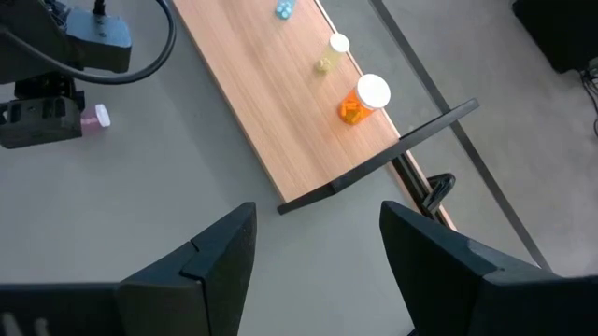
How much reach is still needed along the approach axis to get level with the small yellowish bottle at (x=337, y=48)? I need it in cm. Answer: 30.6cm forward.
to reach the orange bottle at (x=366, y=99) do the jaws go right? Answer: yes
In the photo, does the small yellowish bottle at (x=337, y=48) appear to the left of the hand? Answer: no
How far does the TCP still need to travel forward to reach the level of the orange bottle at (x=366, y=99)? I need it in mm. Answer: It's 270mm.
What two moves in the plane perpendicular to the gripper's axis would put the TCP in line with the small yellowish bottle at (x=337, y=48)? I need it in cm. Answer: Move the gripper 4.1cm right and 6.1cm up.
